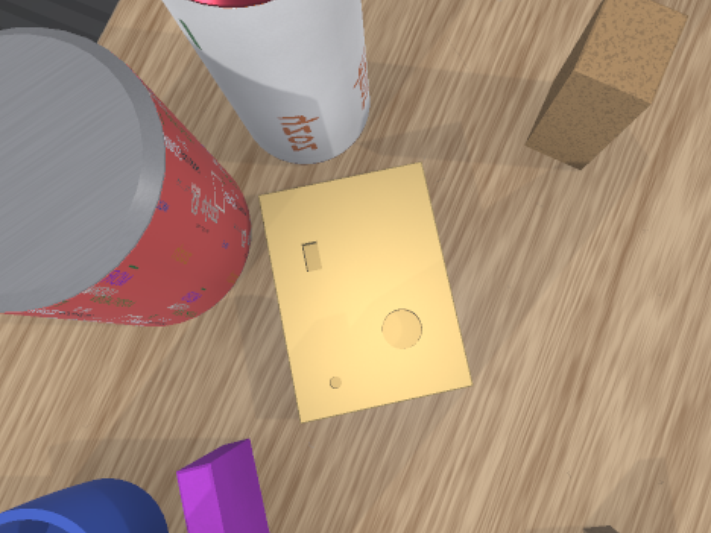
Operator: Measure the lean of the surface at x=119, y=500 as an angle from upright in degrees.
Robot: 2 deg
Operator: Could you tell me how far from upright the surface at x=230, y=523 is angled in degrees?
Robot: 1 deg
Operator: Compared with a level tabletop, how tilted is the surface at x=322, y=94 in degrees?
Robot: 90 deg
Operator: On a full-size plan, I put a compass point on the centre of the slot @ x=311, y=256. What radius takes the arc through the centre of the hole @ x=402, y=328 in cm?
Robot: 4 cm
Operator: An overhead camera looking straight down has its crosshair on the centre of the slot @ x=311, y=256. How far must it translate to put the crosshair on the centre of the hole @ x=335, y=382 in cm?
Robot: 5 cm
